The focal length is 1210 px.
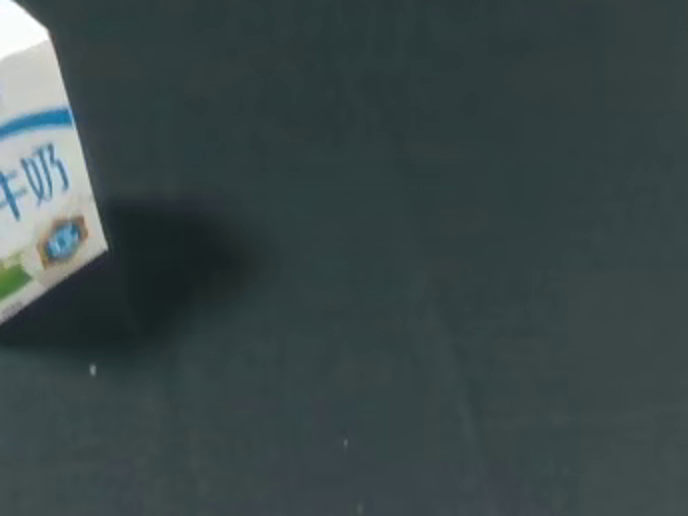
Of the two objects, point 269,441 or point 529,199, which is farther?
point 529,199

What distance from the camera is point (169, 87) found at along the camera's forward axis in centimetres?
54.6

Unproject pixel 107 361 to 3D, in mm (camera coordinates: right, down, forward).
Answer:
(-88, 38, 452)

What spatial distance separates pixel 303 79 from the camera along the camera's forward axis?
550 mm

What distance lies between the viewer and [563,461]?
16.93 inches

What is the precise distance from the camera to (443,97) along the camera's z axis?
544mm

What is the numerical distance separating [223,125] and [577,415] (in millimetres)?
199

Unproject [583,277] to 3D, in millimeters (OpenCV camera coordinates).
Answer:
(94, 7, 481)

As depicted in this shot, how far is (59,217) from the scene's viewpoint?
1.476 ft

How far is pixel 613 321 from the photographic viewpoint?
468 mm

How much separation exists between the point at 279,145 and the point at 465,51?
4.09 inches

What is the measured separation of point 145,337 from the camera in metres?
0.459

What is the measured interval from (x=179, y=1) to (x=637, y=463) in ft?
1.006

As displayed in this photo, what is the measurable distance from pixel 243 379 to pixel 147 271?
0.212 feet

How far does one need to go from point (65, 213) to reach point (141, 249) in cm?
4.3

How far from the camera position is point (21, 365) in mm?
450

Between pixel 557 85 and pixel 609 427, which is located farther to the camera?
pixel 557 85

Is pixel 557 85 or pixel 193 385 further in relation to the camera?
pixel 557 85

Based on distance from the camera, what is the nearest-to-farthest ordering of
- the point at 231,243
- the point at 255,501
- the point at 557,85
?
the point at 255,501
the point at 231,243
the point at 557,85

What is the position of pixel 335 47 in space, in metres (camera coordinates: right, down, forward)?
(-0.004, -0.098, 0.564)

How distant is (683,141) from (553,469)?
0.176 metres

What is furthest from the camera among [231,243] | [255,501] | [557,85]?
[557,85]

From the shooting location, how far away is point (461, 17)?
1.896 feet
